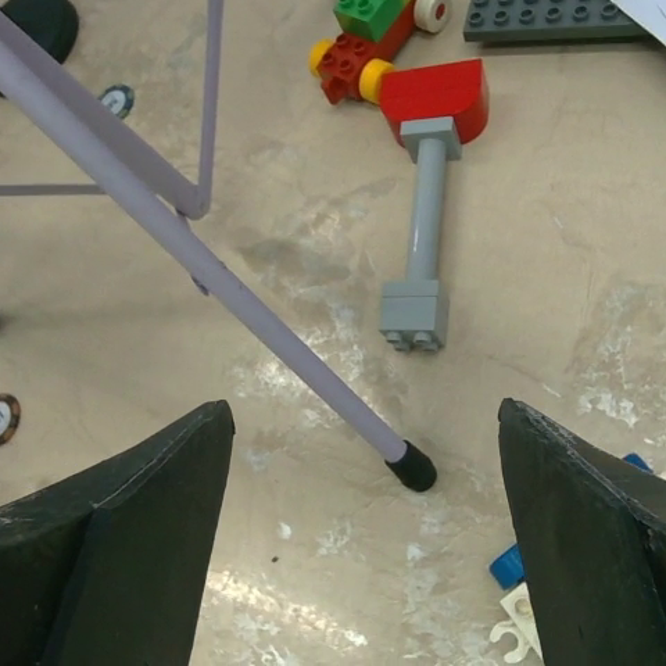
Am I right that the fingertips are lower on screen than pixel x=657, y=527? no
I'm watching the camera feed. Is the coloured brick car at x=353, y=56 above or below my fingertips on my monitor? above
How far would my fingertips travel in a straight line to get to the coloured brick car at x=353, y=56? 33.0 centimetres
